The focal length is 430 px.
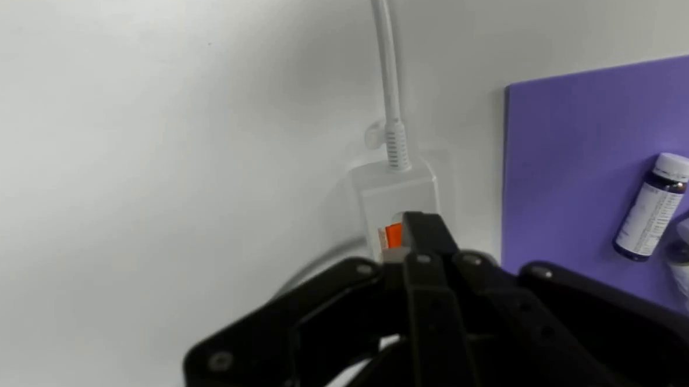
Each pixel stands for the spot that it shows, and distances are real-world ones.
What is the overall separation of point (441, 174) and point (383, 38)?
9.9 centimetres

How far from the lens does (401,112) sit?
0.893ft

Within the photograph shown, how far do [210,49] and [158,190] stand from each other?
3.87 inches

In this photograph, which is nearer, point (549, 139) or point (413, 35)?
point (413, 35)

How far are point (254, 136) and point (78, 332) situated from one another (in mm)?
207

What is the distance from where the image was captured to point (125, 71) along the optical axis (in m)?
0.246

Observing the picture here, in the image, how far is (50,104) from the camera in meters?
0.250

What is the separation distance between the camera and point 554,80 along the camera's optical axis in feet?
0.892

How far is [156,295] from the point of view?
0.314 metres

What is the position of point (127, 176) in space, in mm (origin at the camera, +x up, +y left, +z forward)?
(11, 138, 272)

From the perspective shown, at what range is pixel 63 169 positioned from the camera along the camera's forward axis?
267 mm

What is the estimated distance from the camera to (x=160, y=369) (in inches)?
13.60

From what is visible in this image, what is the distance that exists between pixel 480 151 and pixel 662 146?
0.134 meters

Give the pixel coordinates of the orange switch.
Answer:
[394, 236]

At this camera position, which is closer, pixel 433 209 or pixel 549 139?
pixel 433 209

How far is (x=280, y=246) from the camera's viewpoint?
1.001 feet

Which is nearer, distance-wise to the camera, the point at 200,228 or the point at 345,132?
the point at 345,132

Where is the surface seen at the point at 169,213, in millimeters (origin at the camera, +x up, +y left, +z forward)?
(-13, 117, 286)
